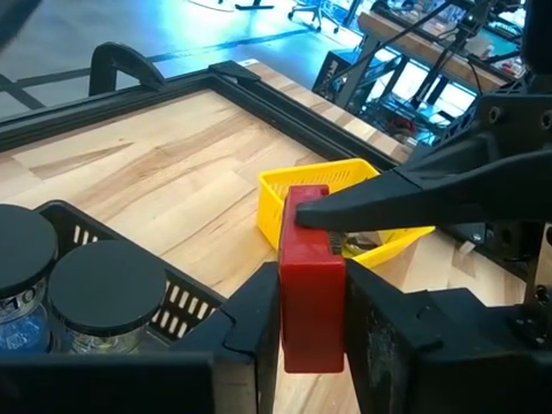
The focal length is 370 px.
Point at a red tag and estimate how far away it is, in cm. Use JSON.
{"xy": [308, 286], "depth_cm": 9.1}
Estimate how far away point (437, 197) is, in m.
0.100
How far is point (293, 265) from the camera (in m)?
0.090
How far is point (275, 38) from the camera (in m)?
3.704
